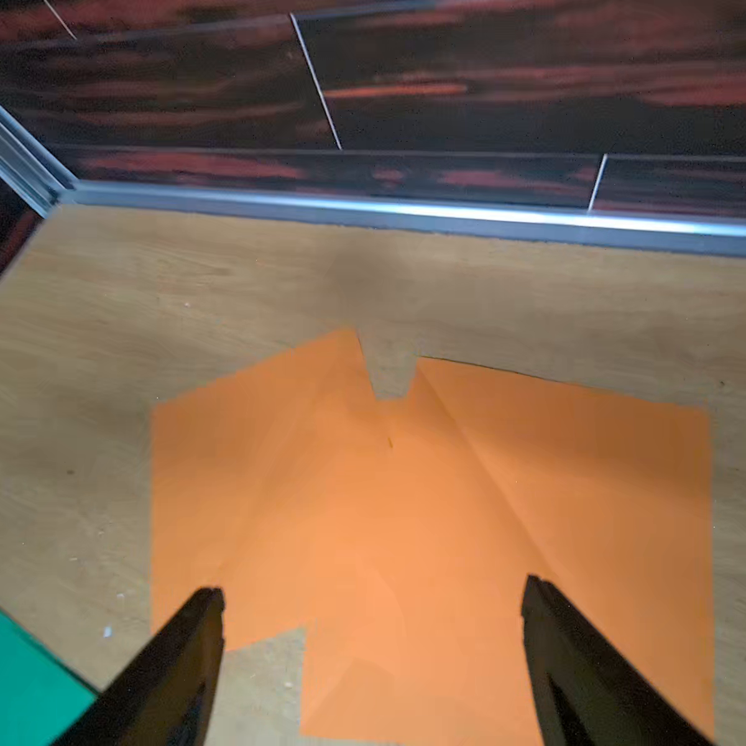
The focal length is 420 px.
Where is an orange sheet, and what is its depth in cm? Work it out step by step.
Pixel: (370, 519)
Opposite edges: (153, 536), (709, 540)
Span in pixels = sqrt((709 - 153)^2 + (540 - 536)^2) = 556 px
Physical span: about 35.8 cm
Depth = focal length * physical span / span in pixels = 420 * 35.8 / 556 = 27.0 cm
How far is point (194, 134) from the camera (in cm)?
43.6
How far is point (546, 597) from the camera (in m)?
0.085
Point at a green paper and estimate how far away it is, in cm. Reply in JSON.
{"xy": [1, 692], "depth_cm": 28.7}
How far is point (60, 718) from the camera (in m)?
0.271
